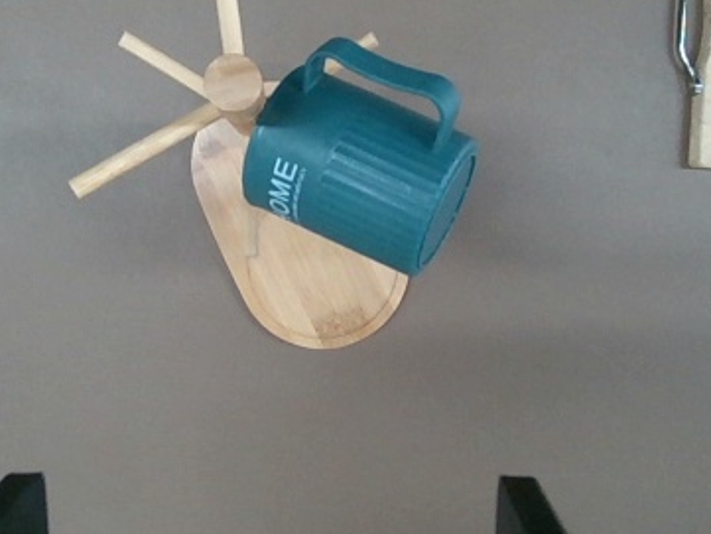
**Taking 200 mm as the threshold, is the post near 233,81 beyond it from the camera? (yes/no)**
yes

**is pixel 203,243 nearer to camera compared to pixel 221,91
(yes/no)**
no

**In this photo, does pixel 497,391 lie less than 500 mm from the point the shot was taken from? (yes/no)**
no

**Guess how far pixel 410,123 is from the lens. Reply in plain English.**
About 361 mm.

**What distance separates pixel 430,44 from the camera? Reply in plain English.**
606 mm.

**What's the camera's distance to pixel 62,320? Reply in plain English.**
Roughly 602 mm.

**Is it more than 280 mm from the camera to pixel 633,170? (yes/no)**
yes

